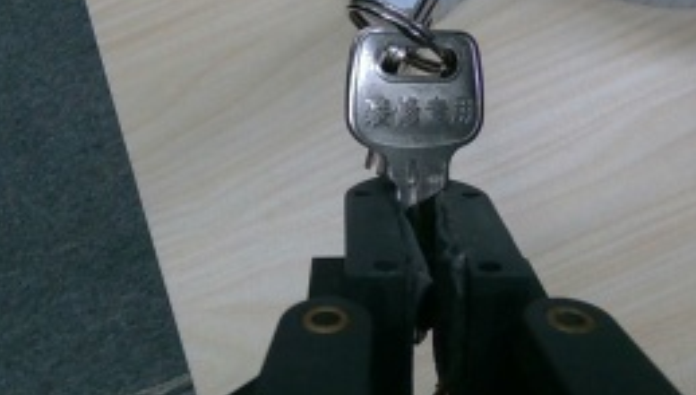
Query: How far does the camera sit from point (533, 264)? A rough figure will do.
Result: 0.25 metres
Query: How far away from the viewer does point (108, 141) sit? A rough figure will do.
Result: 1.00 metres
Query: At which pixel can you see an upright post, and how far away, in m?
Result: no upright post visible
